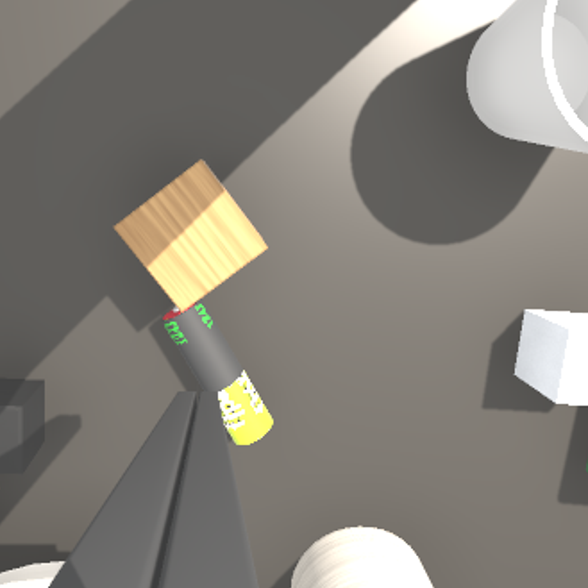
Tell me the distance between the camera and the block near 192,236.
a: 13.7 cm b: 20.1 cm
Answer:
b
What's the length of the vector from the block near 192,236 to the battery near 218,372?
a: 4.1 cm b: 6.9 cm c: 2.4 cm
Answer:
b
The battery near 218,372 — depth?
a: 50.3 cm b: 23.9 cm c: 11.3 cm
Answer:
b
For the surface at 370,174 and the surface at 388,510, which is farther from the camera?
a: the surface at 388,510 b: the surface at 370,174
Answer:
a
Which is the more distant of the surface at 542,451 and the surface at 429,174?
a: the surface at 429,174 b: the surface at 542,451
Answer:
b
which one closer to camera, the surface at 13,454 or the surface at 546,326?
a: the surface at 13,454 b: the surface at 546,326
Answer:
a
